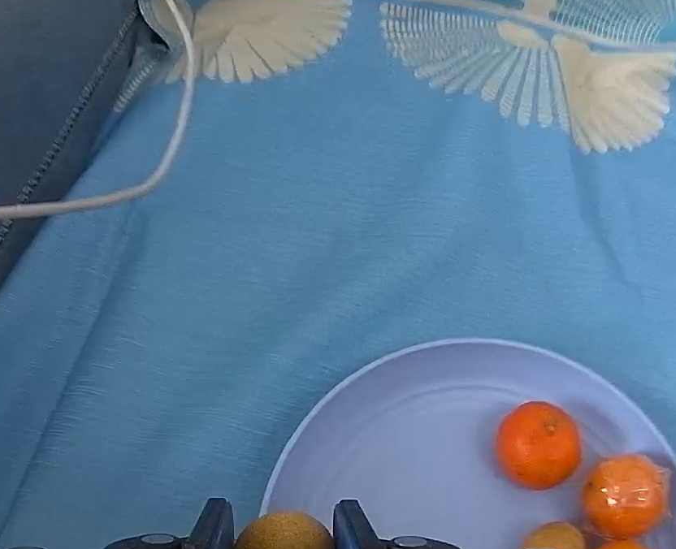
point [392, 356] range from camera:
25.8 cm
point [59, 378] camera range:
26.1 cm
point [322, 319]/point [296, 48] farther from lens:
Point [296, 48]
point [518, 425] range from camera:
24.4 cm
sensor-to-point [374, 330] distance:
29.2 cm
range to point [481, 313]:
30.7 cm
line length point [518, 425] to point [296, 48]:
33.9 cm
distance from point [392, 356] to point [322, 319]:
4.9 cm
